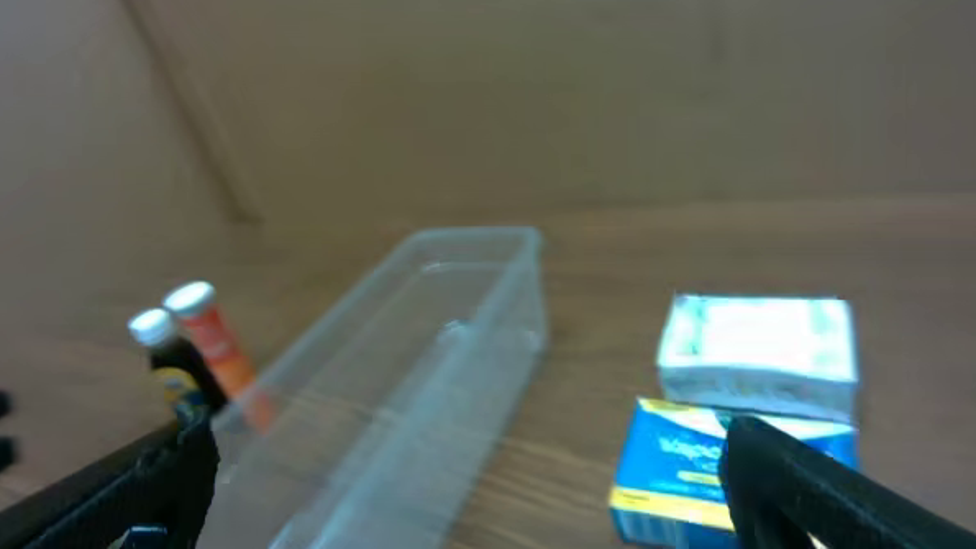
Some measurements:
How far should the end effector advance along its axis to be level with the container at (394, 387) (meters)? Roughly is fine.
0.30 m in the pointing direction.
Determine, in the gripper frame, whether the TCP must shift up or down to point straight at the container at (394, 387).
Move down.
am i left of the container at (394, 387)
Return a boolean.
false
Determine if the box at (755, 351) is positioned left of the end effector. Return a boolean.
false
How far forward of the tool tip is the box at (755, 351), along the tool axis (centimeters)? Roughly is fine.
21 cm ahead.
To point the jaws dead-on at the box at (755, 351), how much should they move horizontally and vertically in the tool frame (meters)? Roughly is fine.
Shift 0.19 m right and 0.13 m down.
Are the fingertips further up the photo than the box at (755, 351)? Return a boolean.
False.
